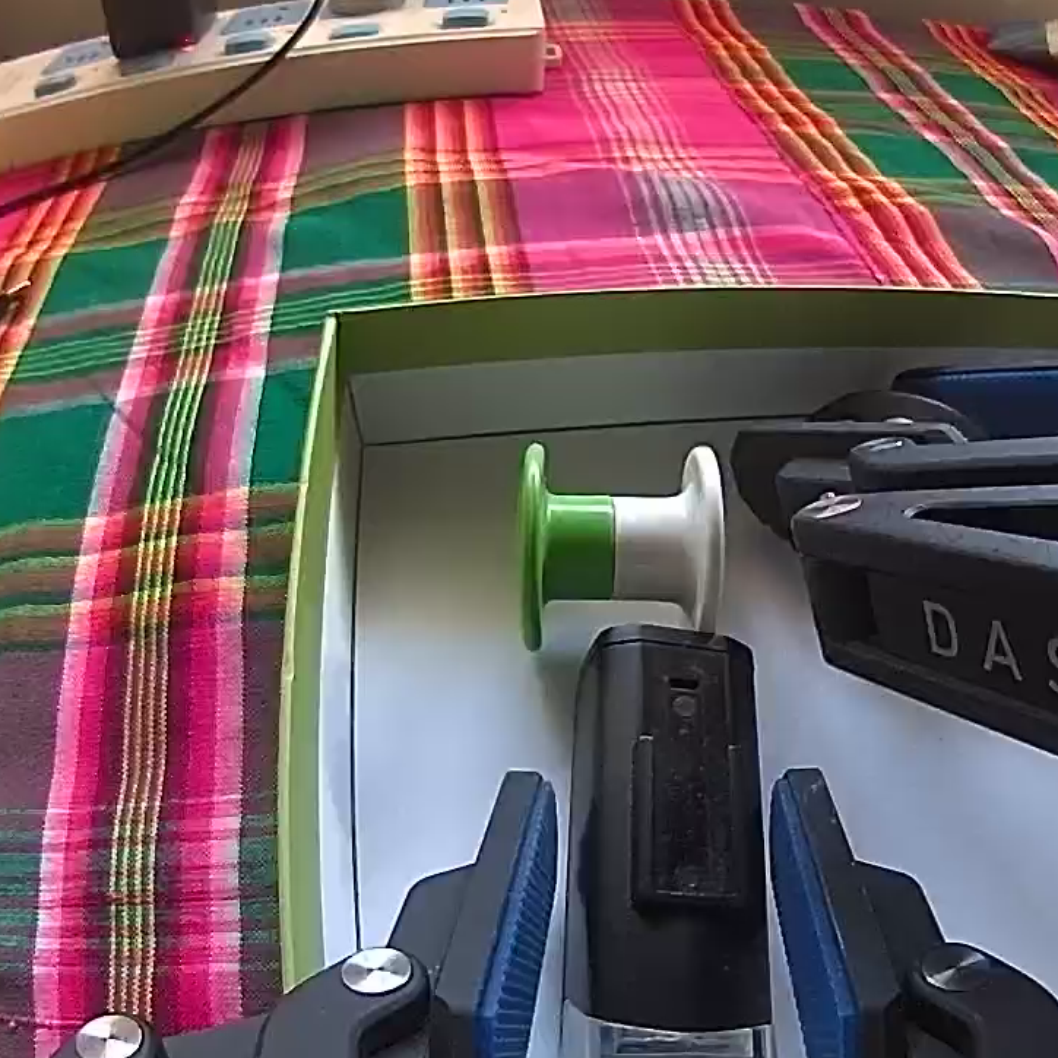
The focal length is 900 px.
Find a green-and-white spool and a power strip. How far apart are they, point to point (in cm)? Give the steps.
Green-and-white spool: pixel (582, 541), depth ≈ 13.8 cm
Power strip: pixel (459, 40), depth ≈ 27.4 cm
Gap in the image plane ≈ 19.1 cm
Depth gap = 27.4 − 13.8 = 13.6 cm
Straight-line distance = √(gap in the image plane² + depth gap²) = √(19.1² + 13.6²) = 23.4 cm
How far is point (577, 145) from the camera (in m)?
0.27
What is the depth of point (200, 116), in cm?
25.8
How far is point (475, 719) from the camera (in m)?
0.14
